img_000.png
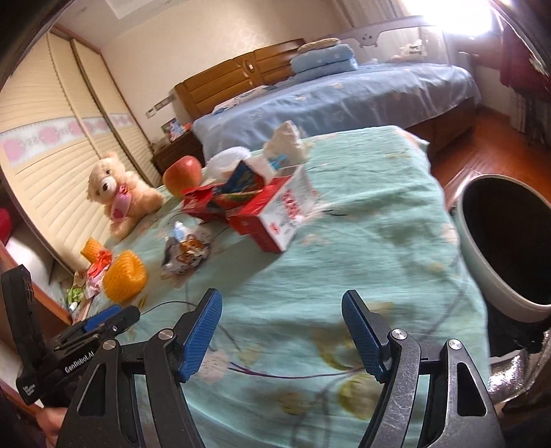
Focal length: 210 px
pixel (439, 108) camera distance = 67.3 cm
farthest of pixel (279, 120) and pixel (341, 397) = pixel (279, 120)
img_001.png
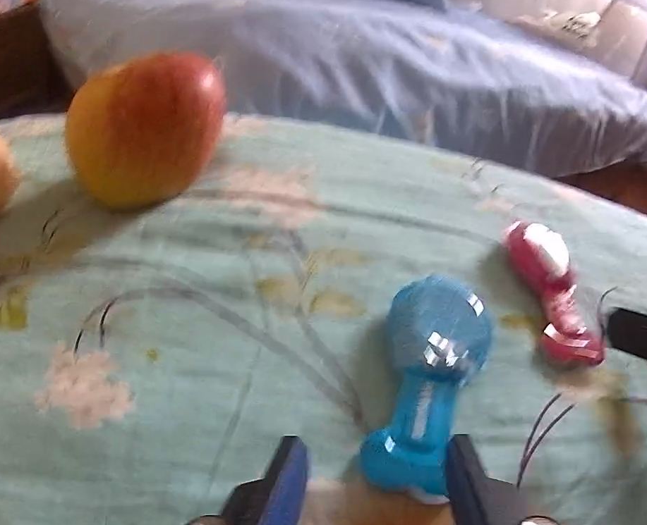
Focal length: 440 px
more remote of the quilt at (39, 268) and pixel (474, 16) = pixel (474, 16)
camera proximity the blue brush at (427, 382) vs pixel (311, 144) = the blue brush at (427, 382)
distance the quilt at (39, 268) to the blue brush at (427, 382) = 18.5 cm
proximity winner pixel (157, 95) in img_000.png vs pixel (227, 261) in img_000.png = pixel (227, 261) in img_000.png
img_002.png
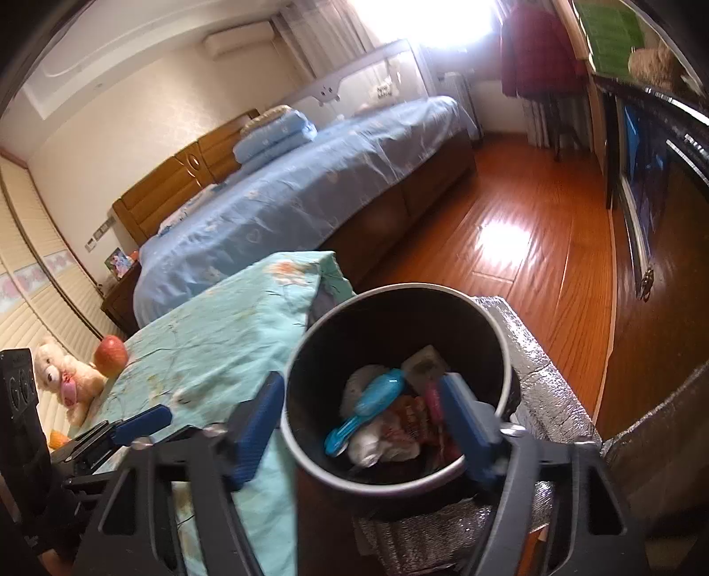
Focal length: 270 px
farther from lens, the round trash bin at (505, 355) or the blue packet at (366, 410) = the blue packet
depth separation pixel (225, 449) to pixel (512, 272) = 75.7 cm
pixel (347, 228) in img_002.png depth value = 86.9 cm
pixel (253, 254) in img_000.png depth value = 21.6 cm
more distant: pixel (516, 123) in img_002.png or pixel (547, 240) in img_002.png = pixel (516, 123) in img_002.png
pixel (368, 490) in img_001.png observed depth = 12.4 cm
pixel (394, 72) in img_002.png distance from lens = 127.1 cm
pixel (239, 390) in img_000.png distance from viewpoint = 12.0 cm
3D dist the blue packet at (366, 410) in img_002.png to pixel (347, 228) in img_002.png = 71.8 cm
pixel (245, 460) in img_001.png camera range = 12.7 cm
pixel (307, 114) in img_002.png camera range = 192.0 cm
